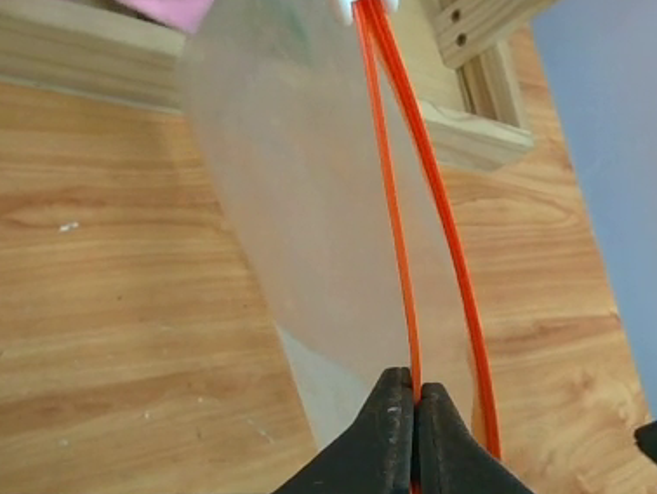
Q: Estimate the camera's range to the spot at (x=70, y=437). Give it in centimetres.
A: 31.0 centimetres
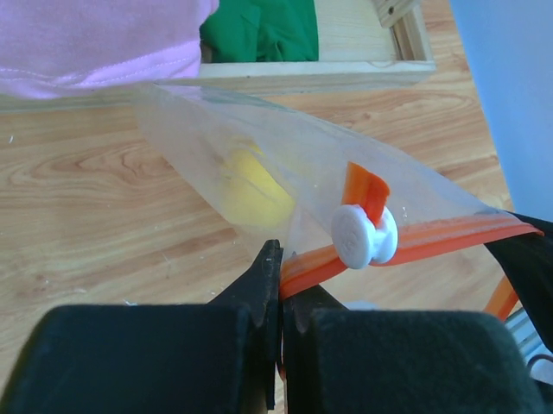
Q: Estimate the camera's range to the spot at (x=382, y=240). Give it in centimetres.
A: 8.5 centimetres
